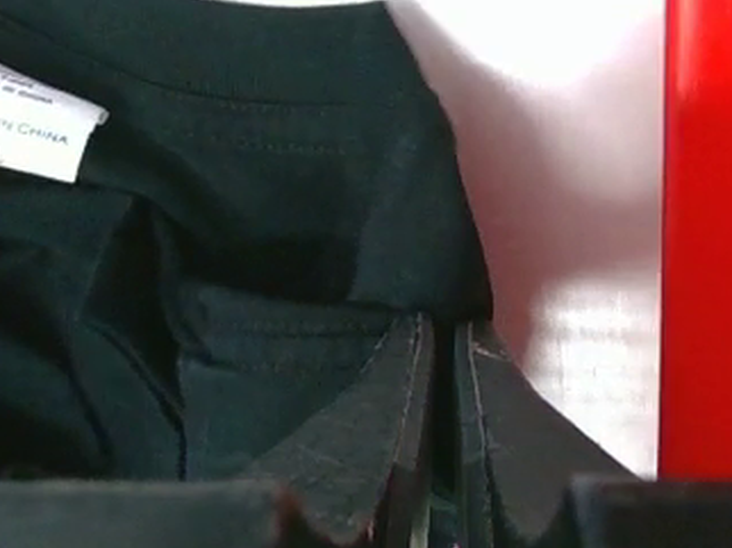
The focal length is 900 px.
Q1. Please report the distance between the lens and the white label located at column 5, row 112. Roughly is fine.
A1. 166 mm

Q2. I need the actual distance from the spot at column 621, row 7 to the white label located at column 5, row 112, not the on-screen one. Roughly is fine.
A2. 111 mm

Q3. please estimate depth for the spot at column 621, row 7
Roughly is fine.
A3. 147 mm

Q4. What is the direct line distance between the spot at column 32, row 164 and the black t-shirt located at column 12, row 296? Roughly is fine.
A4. 27 mm

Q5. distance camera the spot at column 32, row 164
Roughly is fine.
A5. 166 mm

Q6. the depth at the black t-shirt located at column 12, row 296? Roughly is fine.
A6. 177 mm

